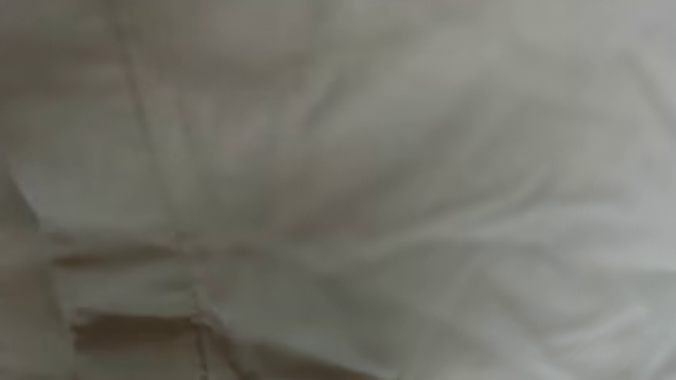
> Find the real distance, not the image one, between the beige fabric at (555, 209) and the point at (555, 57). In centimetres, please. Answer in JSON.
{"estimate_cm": 3.3}
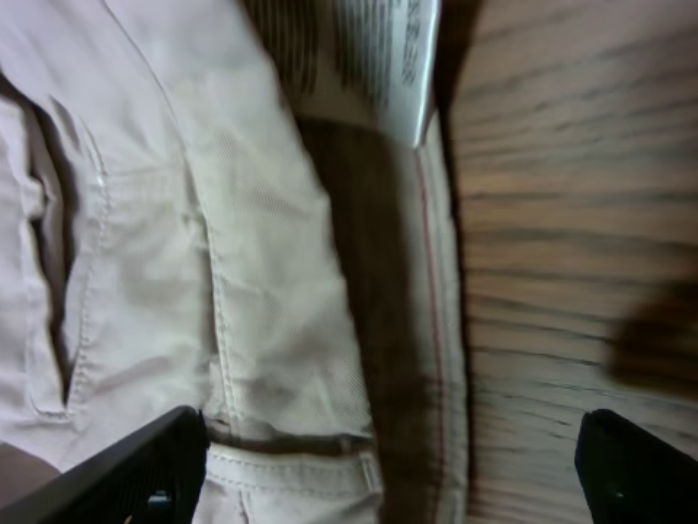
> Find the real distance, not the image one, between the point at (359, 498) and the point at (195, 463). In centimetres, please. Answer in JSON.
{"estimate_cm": 4.2}
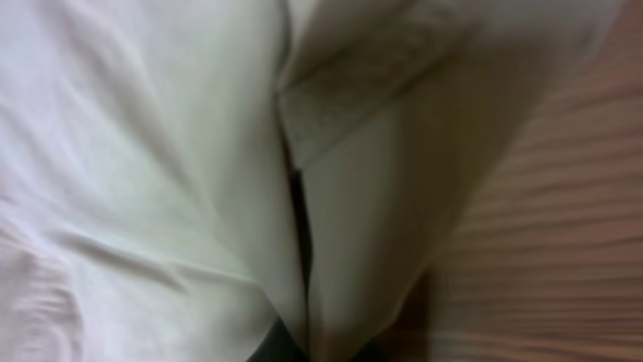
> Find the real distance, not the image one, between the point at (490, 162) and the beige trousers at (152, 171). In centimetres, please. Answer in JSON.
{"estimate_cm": 20.4}
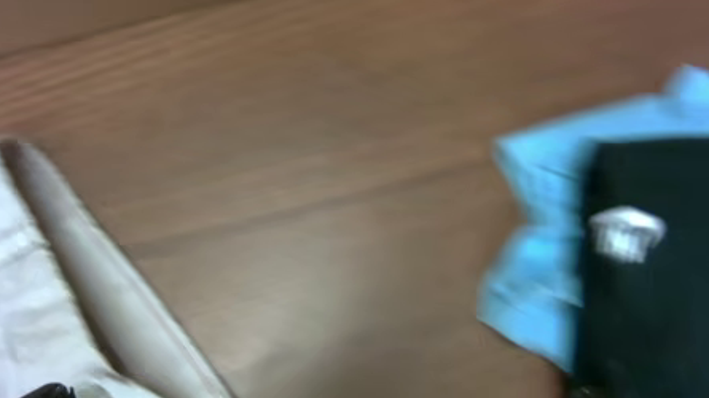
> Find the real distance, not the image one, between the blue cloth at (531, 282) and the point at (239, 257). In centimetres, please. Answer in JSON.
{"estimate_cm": 17.7}
